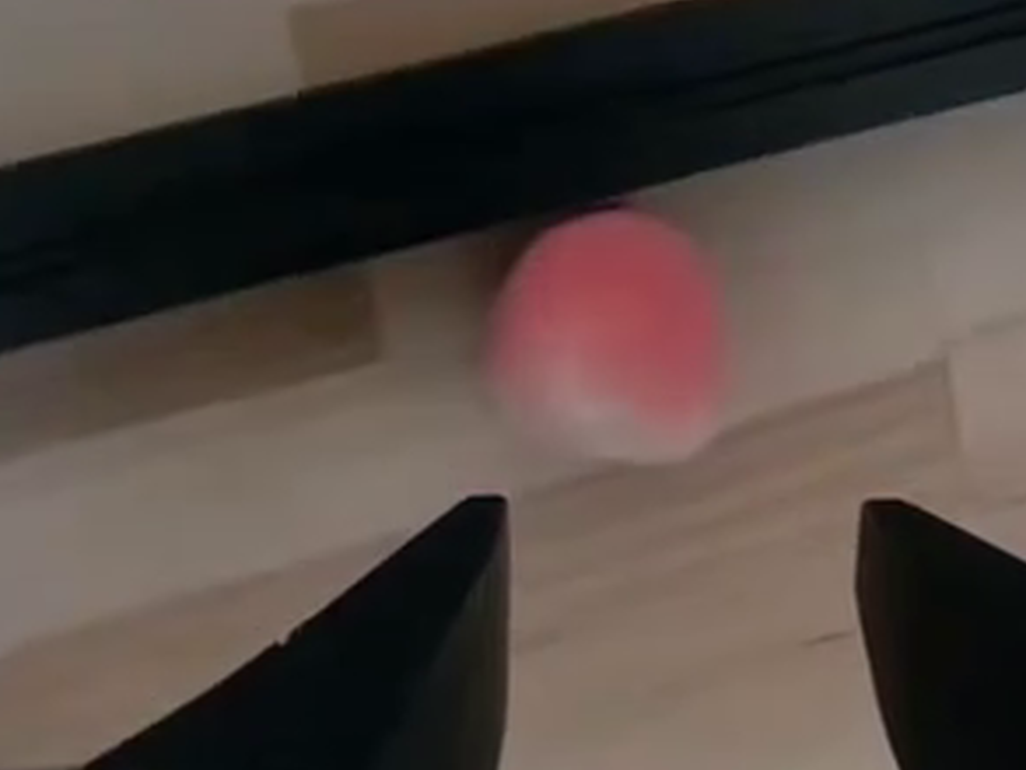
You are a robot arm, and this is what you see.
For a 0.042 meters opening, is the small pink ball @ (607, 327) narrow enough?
Yes.
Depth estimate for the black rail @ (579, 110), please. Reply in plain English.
The camera sees the black rail @ (579, 110) at a depth of 0.131 meters.
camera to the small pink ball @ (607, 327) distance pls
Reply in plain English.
Along the camera's viewing axis, the small pink ball @ (607, 327) is 0.124 meters out.
